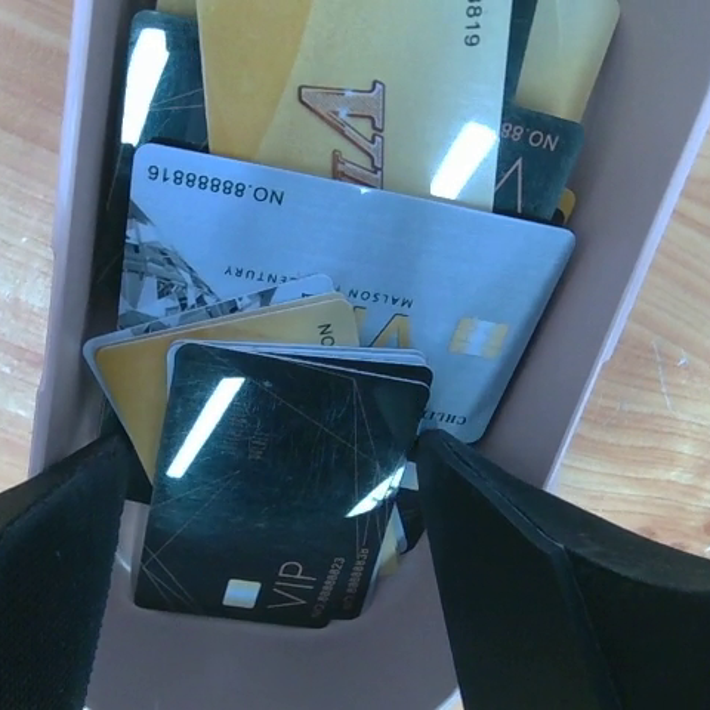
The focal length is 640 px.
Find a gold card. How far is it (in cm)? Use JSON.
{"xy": [354, 85], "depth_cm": 11.4}
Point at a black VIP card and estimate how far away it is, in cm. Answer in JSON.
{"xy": [280, 462], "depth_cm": 13.5}
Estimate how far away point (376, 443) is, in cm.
13.5
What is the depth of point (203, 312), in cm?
12.6
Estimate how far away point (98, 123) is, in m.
0.11
